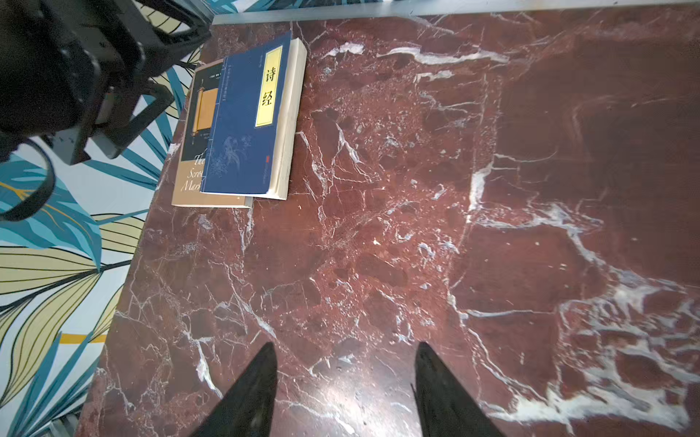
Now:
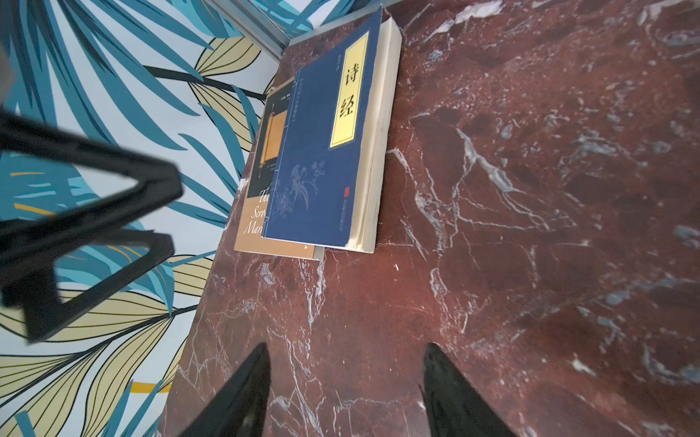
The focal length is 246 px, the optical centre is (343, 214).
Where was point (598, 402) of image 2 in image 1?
[380, 255]
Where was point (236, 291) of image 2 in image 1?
[175, 239]
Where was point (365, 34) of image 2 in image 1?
[280, 47]
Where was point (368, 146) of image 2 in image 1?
[281, 130]
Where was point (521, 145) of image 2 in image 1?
[364, 137]
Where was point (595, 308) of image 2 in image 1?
[383, 217]
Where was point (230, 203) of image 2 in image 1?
[158, 166]
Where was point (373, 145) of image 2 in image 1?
[285, 128]
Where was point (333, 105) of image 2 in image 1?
[257, 95]
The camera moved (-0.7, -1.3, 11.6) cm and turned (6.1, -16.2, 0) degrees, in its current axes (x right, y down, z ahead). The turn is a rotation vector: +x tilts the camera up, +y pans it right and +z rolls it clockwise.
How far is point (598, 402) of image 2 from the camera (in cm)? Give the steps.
Match in image 1: (380, 255)
Lens distortion: small, but non-square pixels can throw off triangulation
Depth: about 10.6 cm
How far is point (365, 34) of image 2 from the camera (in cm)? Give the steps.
Match in image 1: (280, 47)
Lens distortion: small, but non-square pixels can throw off triangulation
Depth: about 21.1 cm
